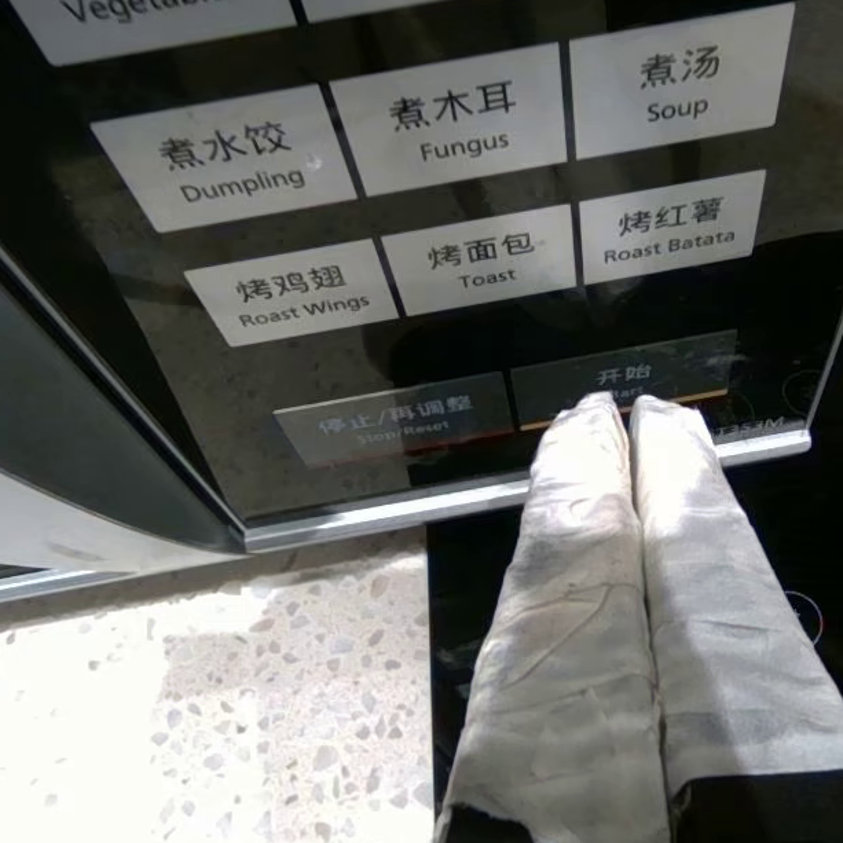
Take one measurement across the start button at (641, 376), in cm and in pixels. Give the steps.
True span ≈ 3.4 cm
Edges: (515, 398), (734, 361)
Span in pixels = sqrt((734 - 515)^2 + (398 - 361)^2) = 222 px
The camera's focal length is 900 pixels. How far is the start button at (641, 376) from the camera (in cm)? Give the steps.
Depth = focal length * true span / span in pixels = 900 * 3.4 / 222 = 13.8 cm
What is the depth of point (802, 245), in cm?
11.6
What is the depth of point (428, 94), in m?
0.088
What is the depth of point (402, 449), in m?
0.144
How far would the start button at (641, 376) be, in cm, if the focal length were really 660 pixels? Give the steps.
Depth = focal length * true span / span in pixels = 660 * 3.4 / 222 = 10.1 cm
